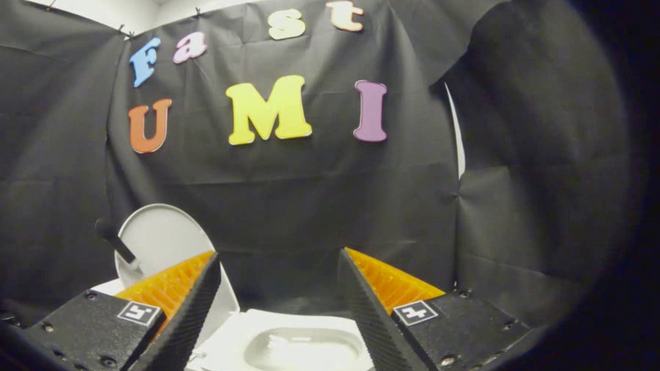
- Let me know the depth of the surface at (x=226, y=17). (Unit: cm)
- about 94.1 centimeters
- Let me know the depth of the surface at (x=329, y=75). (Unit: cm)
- about 97.7 centimeters
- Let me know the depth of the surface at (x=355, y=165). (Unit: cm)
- about 103.9 centimeters
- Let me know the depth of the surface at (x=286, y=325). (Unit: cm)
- about 56.7 centimeters
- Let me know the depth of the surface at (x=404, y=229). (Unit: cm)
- about 107.1 centimeters
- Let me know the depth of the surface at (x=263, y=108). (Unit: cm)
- about 98.1 centimeters
